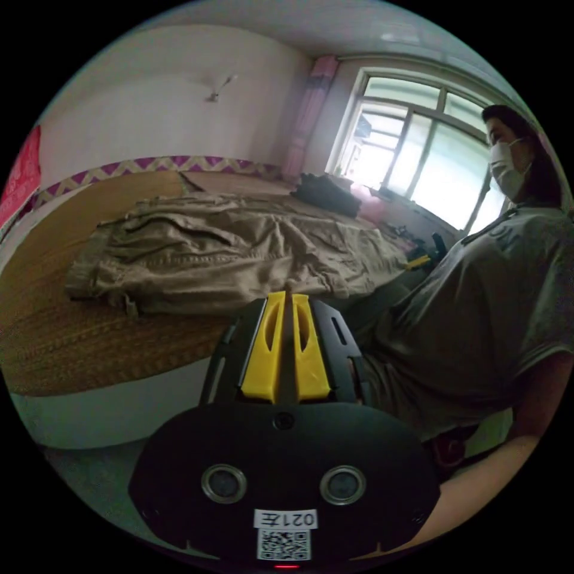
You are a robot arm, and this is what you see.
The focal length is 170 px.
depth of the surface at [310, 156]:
1.87 m
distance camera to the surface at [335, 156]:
1.71 m
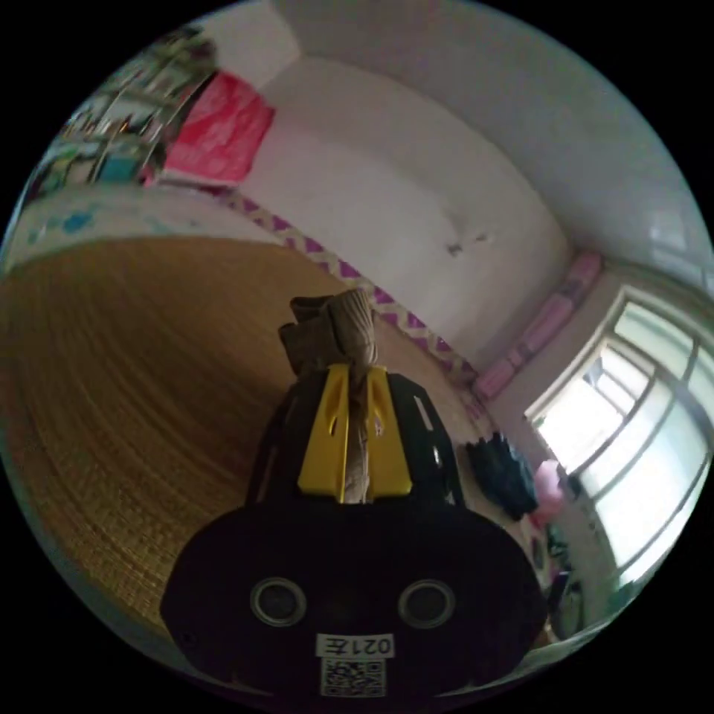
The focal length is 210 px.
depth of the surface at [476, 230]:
1.58 m
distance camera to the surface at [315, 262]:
1.73 m
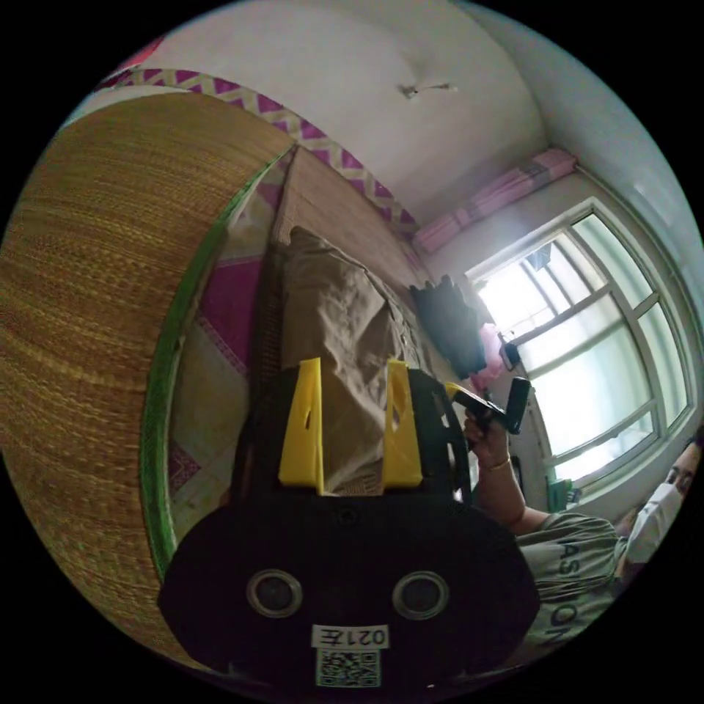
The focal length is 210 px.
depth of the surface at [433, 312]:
0.75 m
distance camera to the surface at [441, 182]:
1.47 m
